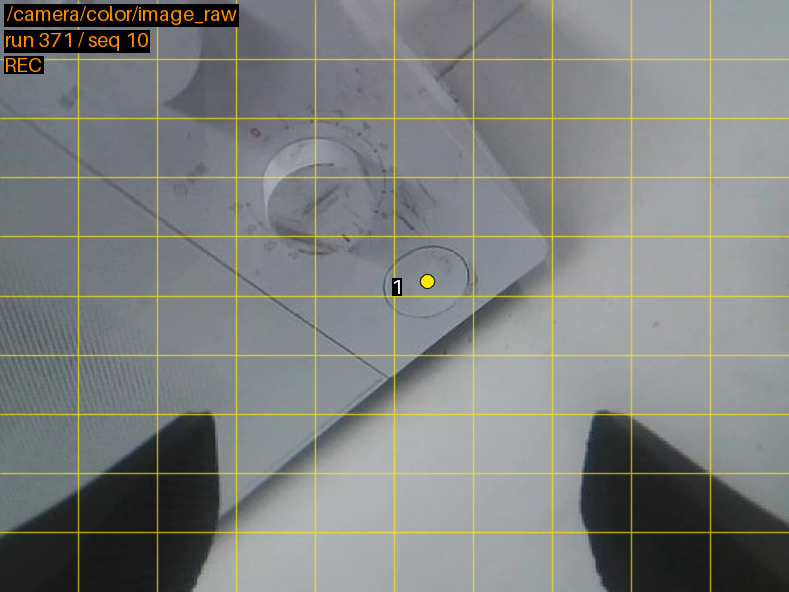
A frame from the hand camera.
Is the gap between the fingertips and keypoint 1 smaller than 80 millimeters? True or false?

false

